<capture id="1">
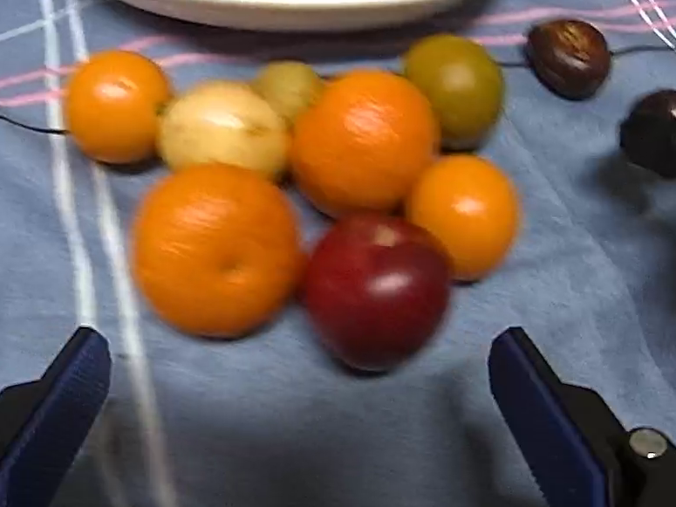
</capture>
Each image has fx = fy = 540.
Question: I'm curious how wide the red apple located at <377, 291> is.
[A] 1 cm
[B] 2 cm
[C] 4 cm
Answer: C

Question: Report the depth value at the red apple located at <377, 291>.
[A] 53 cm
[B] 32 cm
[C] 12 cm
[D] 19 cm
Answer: C

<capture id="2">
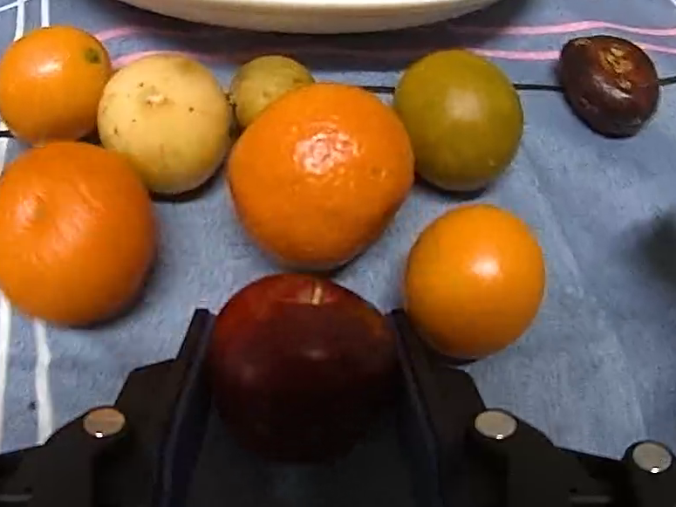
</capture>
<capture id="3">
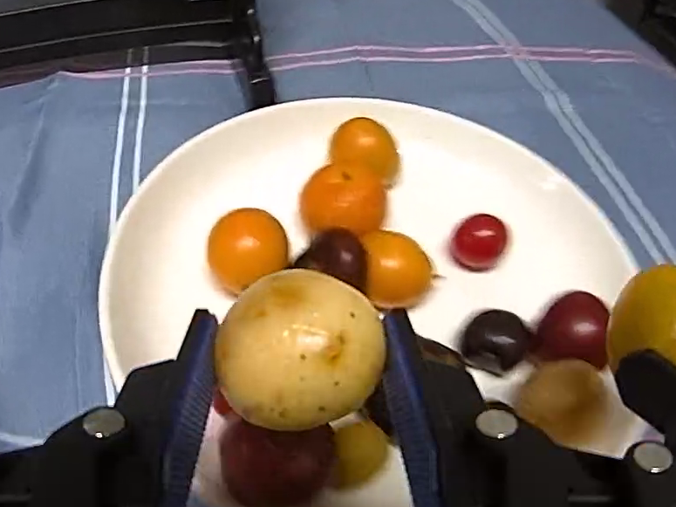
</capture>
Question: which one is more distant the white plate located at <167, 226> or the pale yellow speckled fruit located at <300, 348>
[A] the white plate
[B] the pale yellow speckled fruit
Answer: A

